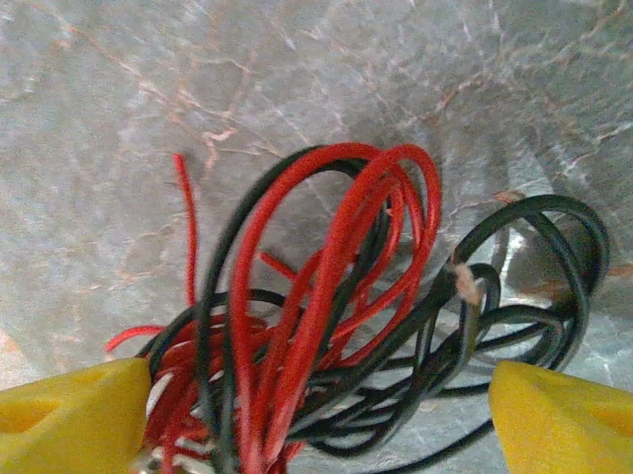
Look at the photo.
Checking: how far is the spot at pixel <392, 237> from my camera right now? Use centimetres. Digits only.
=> 10.5
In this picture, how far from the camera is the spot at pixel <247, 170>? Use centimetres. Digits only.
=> 12.7
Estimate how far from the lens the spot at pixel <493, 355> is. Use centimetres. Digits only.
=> 11.8
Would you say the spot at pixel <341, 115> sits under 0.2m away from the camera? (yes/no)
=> Yes
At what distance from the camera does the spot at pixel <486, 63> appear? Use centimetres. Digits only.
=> 8.0
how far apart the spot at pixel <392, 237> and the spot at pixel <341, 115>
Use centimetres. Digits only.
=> 3.5
